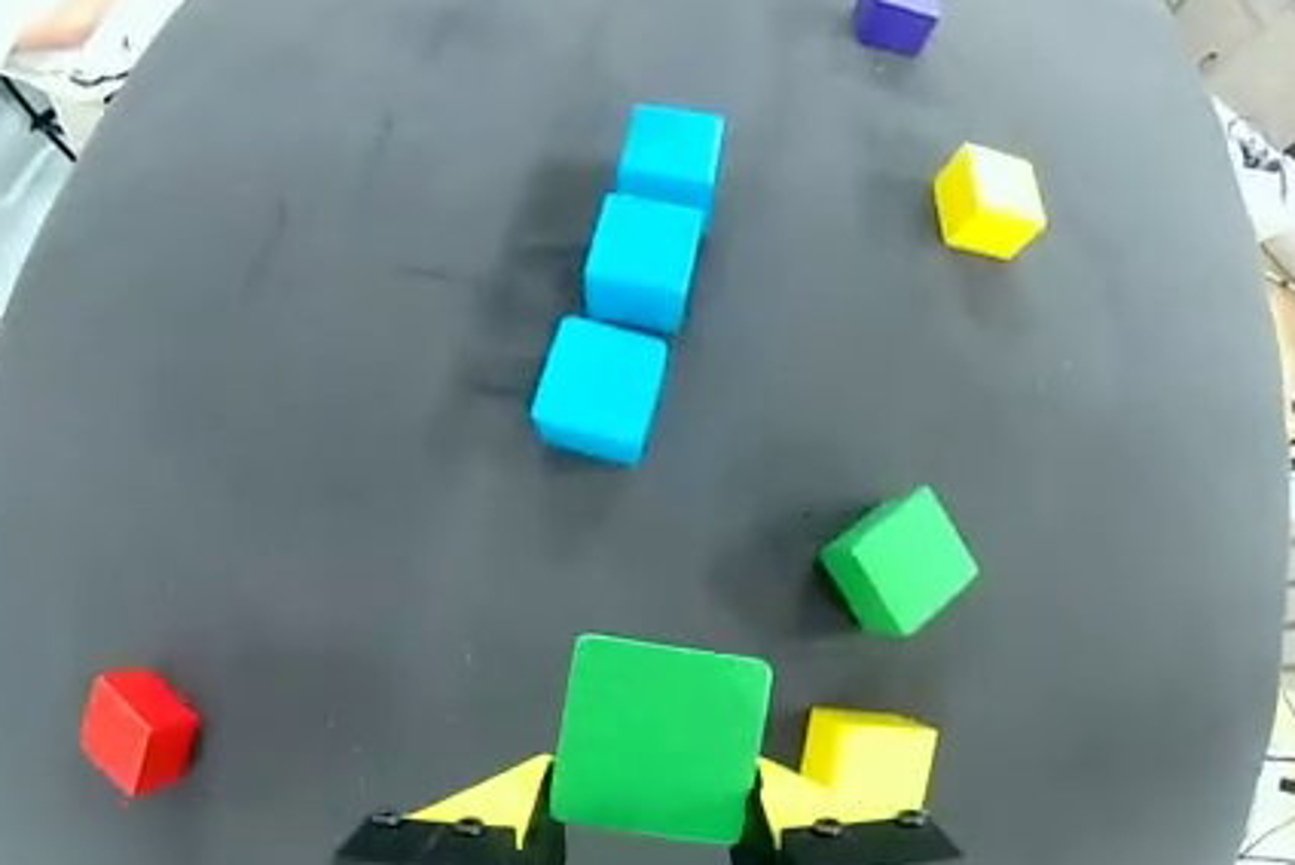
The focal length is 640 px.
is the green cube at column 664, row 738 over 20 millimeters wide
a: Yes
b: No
a
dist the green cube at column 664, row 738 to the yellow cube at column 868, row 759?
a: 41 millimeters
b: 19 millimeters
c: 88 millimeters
c
